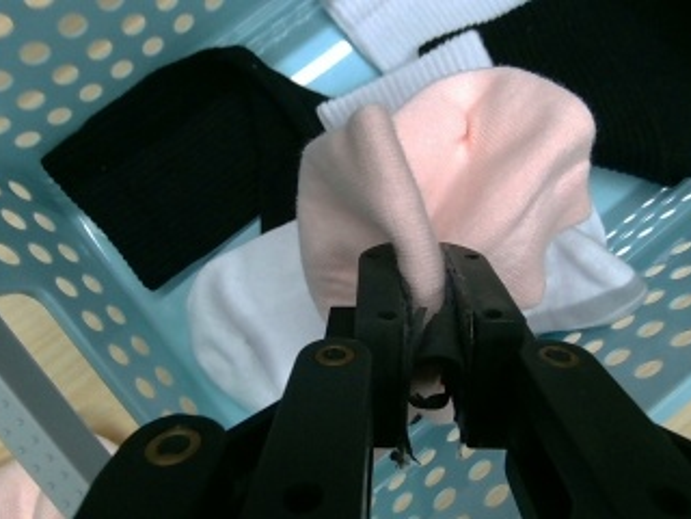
Depth to the white sock near (245, 314), please. Give it in m. -> about 0.199 metres
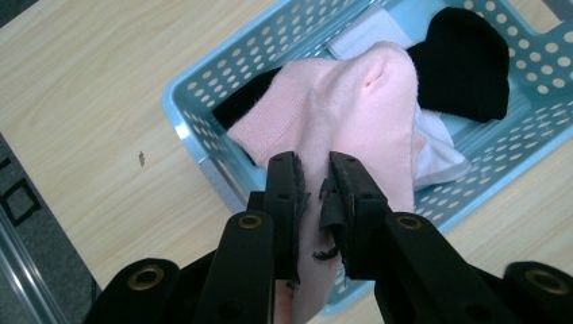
Depth to the surface at (19, 105), please. Give it in m. -> about 0.318 metres
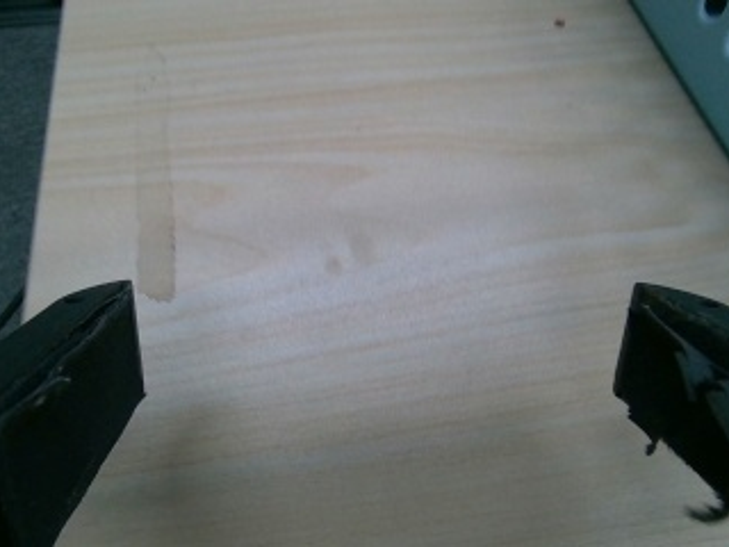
Depth to the faint vertical stain near (156, 245), please. Give it in m. -> about 0.125 metres
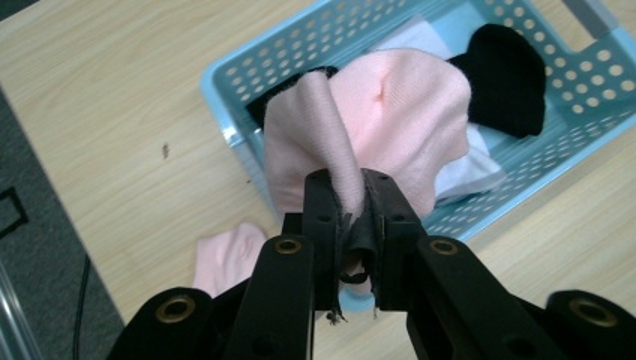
Depth to the pink sock near (390, 128), please. Give it in m. -> about 0.121 metres
